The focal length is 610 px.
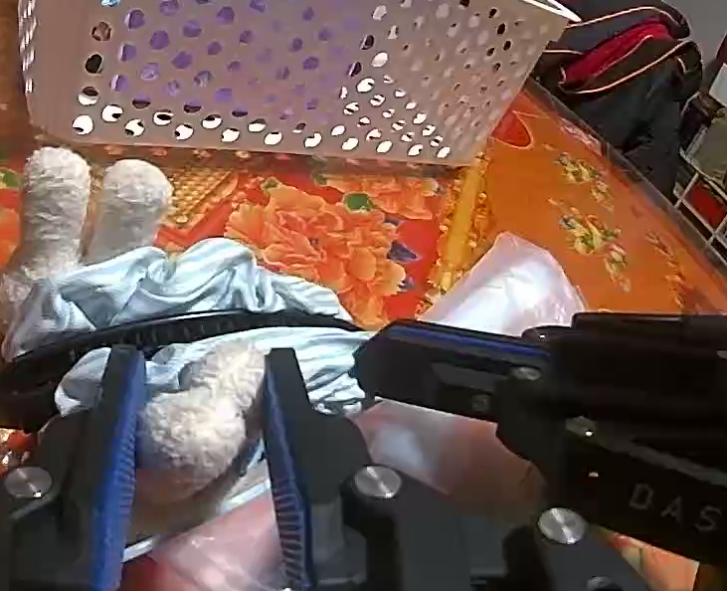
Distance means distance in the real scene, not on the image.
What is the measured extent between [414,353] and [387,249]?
0.431 ft

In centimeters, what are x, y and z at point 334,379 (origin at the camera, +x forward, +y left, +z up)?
(16.9, 0.7, -2.3)

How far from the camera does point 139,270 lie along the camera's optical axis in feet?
0.48

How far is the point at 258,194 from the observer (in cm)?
28.4

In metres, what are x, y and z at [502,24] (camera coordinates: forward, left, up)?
(0.291, -0.079, 0.135)

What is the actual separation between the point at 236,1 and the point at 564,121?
1.539ft

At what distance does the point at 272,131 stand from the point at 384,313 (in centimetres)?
10.1

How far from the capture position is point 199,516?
0.440 ft

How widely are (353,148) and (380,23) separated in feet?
0.26

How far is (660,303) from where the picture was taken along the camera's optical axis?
1.272 ft

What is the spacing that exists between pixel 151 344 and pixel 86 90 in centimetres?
13.9

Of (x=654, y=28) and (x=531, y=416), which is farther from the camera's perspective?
(x=654, y=28)

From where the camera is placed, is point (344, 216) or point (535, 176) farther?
point (535, 176)

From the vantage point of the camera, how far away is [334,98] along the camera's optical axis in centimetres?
27.8

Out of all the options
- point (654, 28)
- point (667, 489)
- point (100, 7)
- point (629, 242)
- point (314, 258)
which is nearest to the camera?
point (667, 489)

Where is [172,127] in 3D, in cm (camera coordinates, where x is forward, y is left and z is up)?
(25.2, 8.3, 7.4)

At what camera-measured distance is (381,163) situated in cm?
35.7

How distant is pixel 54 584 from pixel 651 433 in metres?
0.12

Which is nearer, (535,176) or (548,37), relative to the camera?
(548,37)

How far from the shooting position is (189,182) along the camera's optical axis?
268mm

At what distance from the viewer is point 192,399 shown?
109mm

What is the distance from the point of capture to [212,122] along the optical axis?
0.26m

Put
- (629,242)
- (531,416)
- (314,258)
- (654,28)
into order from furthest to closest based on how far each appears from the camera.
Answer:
(654,28) > (629,242) > (314,258) > (531,416)
